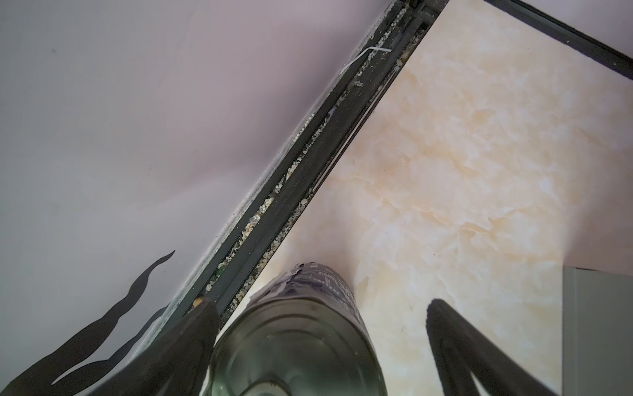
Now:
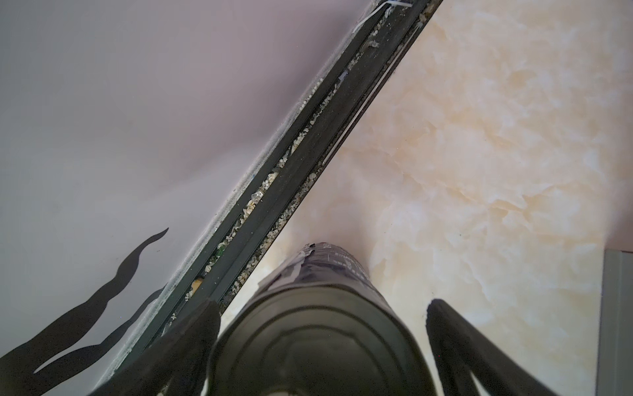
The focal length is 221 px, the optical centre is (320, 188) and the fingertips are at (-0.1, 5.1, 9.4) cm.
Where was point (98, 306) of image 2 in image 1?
[109, 323]
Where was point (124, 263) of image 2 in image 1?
[134, 284]
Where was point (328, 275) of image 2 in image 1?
[306, 290]
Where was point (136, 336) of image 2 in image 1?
[140, 352]
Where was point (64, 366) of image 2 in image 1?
[74, 380]
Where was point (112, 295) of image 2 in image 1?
[122, 313]
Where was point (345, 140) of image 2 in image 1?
[332, 169]
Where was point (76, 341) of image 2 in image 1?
[87, 356]
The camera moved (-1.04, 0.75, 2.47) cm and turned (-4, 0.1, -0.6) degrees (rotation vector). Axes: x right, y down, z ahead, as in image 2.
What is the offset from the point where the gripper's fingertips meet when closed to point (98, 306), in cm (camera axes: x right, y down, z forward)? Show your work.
In image 1: (109, 323)
Lens distortion: small
Corrected for the turn = (109, 323) rotated by (4, -0.1, 0.6) degrees = (115, 301)
Shift in x = 115 - 98 = 17 px
Pixels from centre = 115 - 320 = -205 px
Depth = (focal length * move right - pixels from centre * move ahead) / shift = (221 * (-1.04) - (-205) * 2.47) / 17 = (-229.84 - (-506.35)) / 17 = 276.51 / 17 = 16.3 cm
Right of the camera ~ -16.4 cm
Down from the camera ~ 8.2 cm
Offset = (right, down, depth) - fingertips = (-16.4, 8.2, 16.3) - (-0.1, 5.1, 9.4) = (-16.3, 3.1, 6.9) cm
Between the fingers? no
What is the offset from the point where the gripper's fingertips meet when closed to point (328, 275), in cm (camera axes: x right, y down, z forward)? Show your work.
In image 1: (306, 290)
Lens distortion: small
Corrected for the turn = (306, 290) rotated by (4, -0.1, 0.6) degrees = (305, 272)
Shift in x = 305 - 328 = -23 px
Pixels from centre = 305 - 320 = -15 px
Depth = (focal length * move right - pixels from centre * move ahead) / shift = (221 * (-1.04) - (-15) * 2.47) / (-23) = (-229.84 - (-37.05)) / (-23) = -192.79 / (-23) = 8.4 cm
Right of the camera ~ 0.3 cm
Down from the camera ~ 3.1 cm
Offset = (right, down, depth) - fingertips = (0.3, 3.1, 8.4) - (-0.1, 5.1, 9.4) = (0.4, -2.0, -1.0) cm
Between the fingers? no
